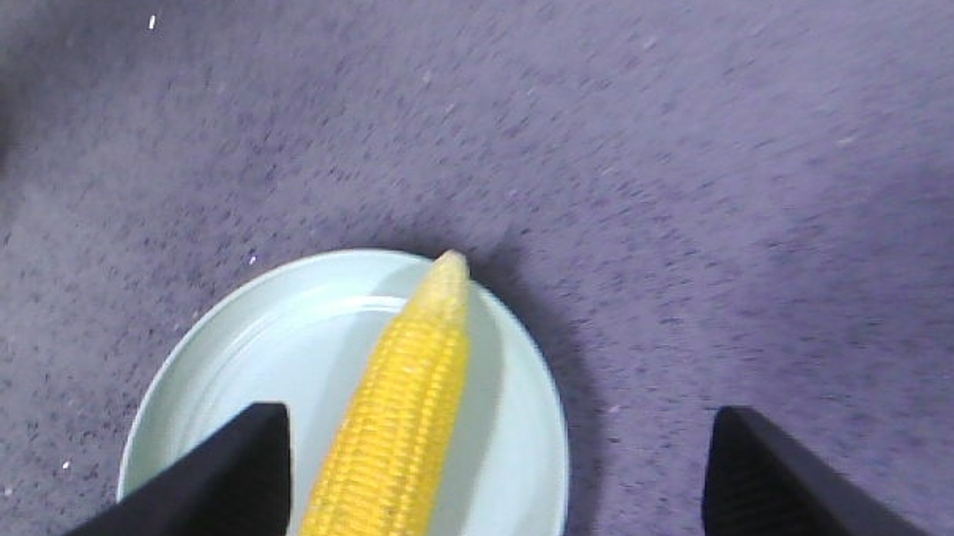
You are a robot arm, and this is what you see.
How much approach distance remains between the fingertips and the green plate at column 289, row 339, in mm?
230mm ahead.

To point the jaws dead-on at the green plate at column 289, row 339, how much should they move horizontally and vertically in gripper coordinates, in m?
To line the gripper up with the green plate at column 289, row 339 in its own frame, it should move 0.099m to the left and 0.094m down.

